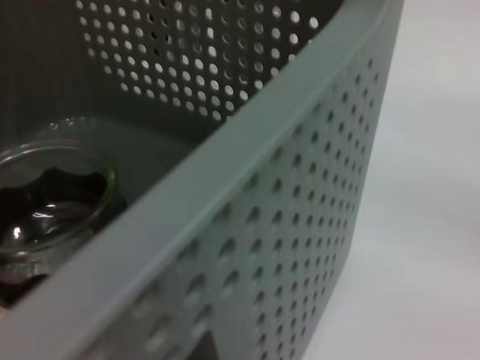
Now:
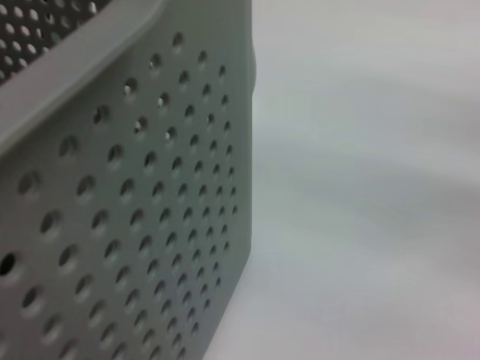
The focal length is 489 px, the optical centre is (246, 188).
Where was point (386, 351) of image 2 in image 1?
out of view
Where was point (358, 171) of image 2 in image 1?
[446, 187]
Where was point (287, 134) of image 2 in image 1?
[374, 147]
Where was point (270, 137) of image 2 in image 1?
hidden
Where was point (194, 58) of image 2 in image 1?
[366, 64]
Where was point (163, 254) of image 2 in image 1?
[314, 234]
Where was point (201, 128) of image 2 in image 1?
[355, 126]
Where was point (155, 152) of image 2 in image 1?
[331, 142]
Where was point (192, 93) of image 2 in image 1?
[358, 94]
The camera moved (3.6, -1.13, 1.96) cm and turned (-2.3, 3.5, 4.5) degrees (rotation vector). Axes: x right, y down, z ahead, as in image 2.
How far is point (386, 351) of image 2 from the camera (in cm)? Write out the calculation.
In image 1: out of view, so can't triangulate
Depth by eye ~ 20.8 cm
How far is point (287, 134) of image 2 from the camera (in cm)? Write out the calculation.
In image 1: (374, 147)
Lens distortion: small
Corrected for the turn = (374, 147) rotated by (2.3, -3.5, -4.5) degrees = (339, 119)
Disparity in x = 339 - 287 = 52 px
Pixels from centre = 339 - 246 = 93 px
Depth = (focal length * move right - pixels from centre * move ahead) / disparity = (489 * 3.6 - 93 * 1.96) / 52 = (1760.4 - 182.28) / 52 = 1578.12 / 52 = 30.3 cm
